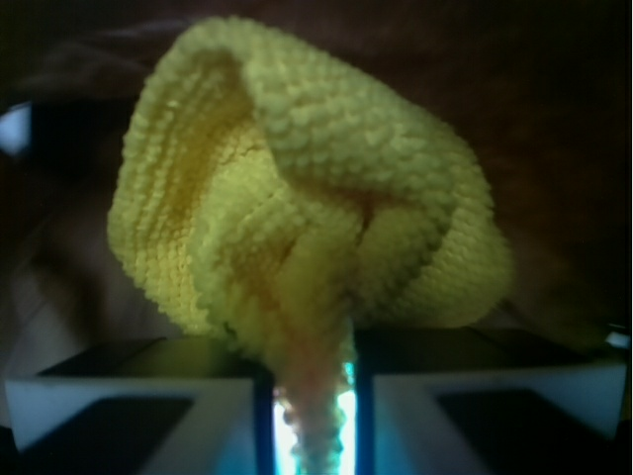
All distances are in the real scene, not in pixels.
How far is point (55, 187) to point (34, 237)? Roughly 1.4 centimetres in a straight line.
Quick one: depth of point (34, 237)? Somewhere near 7.6 centimetres.
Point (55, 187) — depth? Depth: 8.1 centimetres.
